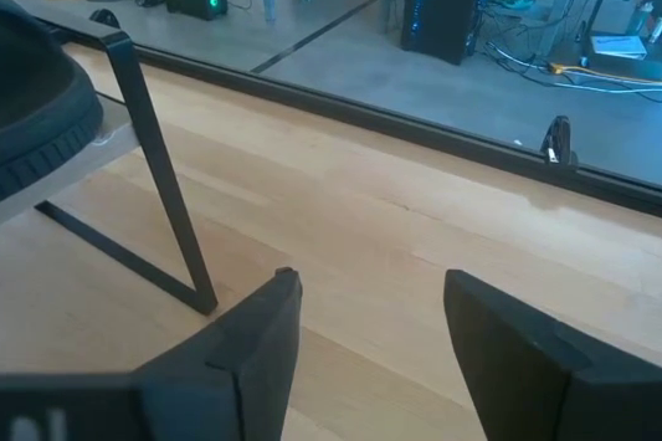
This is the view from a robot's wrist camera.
Query: Splitting the image down the middle and listing items per half, on which half's list, right or left, does the black frame rail at (104, 37) appear?
Result: Left.
Query: Taking leftward in the camera view as positive, is the sideways position of the black frame rail at (104, 37) minus that of the gripper positive or negative?
Result: Positive.
